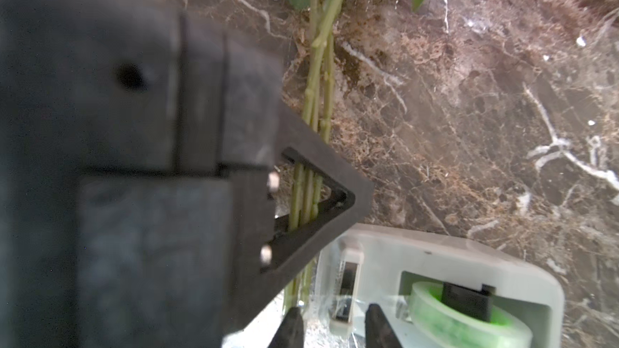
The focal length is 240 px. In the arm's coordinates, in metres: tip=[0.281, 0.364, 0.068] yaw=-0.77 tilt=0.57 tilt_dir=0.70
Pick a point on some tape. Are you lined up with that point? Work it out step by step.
Tape: pixel (453, 267)
Spot straight below the gripper: (332, 303)
Error right in the picture ≈ 0.058 m
Error up in the picture ≈ 0.015 m
Picture right, in the arm's axes = (cos(yaw), sin(yaw)) = (cos(-0.77), sin(-0.77)) = (0.718, -0.696)
Picture up, in the arm's axes = (-sin(yaw), cos(yaw)) = (0.696, 0.718)
Move = error right × picture right + error up × picture up = 0.058 × (0.718, -0.696) + 0.015 × (0.696, 0.718) = (0.052, -0.030) m
New position = tip + move = (0.281, 0.364) + (0.052, -0.030) = (0.333, 0.334) m
Distance to move = √(0.052² + (-0.030)²) = 0.060 m
Lined up (within 0.02 m)? 0.060 ≥ 0.02, so no
